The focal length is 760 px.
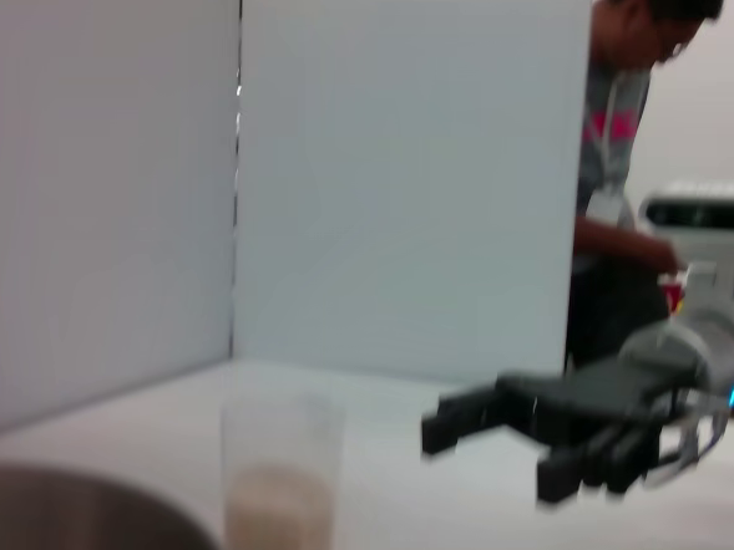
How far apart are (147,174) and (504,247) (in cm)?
37.4

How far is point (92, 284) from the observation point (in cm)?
69.7

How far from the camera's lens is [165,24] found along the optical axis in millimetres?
766

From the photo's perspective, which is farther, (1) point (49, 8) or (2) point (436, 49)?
(2) point (436, 49)

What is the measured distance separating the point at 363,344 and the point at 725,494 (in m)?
0.446

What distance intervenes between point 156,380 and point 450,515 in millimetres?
402

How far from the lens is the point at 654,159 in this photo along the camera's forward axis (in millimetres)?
2016

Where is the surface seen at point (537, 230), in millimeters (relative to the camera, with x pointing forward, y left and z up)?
(796, -179, 46)

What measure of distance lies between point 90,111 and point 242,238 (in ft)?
0.916

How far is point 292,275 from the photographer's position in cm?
90.2

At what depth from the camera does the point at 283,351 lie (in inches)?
35.80

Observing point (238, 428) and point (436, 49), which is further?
point (436, 49)

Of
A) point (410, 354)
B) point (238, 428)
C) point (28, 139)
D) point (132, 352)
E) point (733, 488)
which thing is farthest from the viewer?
point (410, 354)

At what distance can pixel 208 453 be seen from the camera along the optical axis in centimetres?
54.3

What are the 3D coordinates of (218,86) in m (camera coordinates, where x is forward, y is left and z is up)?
(0.858, 0.166, 0.212)

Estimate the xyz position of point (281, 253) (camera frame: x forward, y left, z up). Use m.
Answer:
(0.905, 0.103, 0.026)

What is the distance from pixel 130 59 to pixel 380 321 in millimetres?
380

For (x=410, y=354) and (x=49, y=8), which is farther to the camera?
(x=410, y=354)

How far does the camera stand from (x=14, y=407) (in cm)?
62.1

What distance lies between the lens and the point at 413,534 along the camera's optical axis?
0.426 metres

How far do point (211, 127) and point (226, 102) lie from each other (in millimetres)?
41

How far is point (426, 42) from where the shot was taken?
0.822 metres

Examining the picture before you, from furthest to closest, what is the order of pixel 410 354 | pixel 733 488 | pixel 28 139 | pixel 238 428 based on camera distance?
pixel 410 354 → pixel 28 139 → pixel 733 488 → pixel 238 428
